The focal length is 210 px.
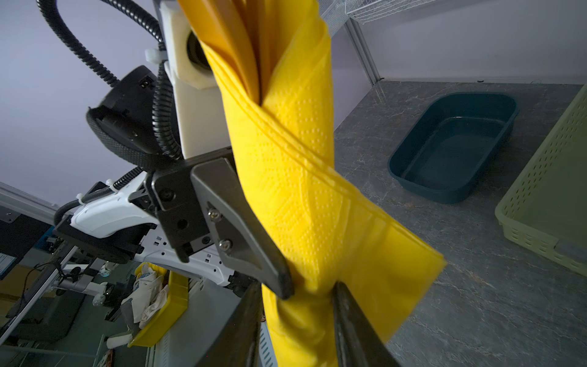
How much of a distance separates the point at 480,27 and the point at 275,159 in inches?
26.64

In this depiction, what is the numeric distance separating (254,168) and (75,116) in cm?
72.8

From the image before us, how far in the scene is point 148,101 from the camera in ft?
0.536

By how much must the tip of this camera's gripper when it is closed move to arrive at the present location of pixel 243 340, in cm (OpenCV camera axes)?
(-1.7, 0.2, -2.4)

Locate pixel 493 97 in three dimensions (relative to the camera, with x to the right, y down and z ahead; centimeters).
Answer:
(40.2, -15.1, 42.0)

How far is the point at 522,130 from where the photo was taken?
1.343 feet

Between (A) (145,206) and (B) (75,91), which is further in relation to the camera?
(B) (75,91)

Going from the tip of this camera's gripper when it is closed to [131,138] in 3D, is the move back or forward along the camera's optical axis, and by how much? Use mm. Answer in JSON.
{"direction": "forward", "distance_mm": 65}

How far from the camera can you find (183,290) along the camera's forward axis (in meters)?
0.785

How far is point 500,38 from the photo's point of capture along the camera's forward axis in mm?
465

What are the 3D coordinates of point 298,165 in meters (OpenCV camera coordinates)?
(0.000, -0.004, 0.067)

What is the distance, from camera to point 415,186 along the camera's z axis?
1.359 feet

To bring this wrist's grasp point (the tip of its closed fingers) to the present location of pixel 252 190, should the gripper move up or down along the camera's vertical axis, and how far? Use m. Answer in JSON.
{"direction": "up", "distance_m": 0.046}

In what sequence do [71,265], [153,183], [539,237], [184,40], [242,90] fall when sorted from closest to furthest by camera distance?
[242,90] → [184,40] → [153,183] → [539,237] → [71,265]

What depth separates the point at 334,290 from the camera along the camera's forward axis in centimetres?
8.2

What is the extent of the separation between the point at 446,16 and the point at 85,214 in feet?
2.785

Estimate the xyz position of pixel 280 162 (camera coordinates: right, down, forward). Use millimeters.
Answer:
(-5, -5, 69)

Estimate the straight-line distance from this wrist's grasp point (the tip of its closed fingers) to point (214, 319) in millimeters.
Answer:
700

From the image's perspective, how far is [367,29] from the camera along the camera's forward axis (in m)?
0.724

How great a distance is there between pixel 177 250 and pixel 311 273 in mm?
109

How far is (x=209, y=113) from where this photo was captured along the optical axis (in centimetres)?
12.4

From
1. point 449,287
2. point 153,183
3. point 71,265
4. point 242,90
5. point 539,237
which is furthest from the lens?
point 71,265

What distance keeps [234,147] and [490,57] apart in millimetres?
710

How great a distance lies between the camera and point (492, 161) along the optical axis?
408 millimetres

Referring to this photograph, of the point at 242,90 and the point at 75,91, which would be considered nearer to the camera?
the point at 242,90

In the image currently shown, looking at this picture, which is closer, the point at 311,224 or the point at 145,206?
the point at 311,224

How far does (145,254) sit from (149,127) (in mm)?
335
